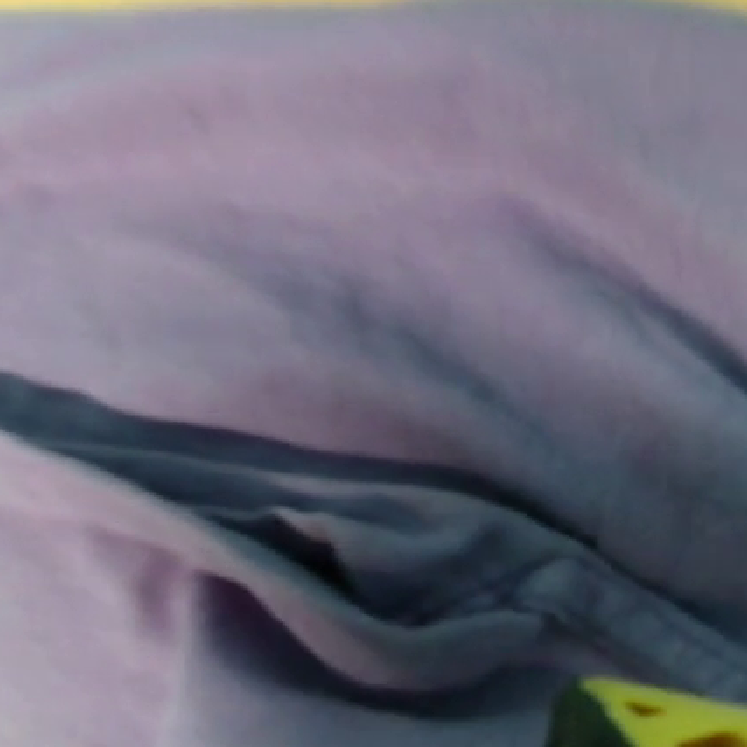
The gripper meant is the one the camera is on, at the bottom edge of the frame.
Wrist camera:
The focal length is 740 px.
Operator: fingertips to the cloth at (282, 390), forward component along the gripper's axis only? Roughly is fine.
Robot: 4 in
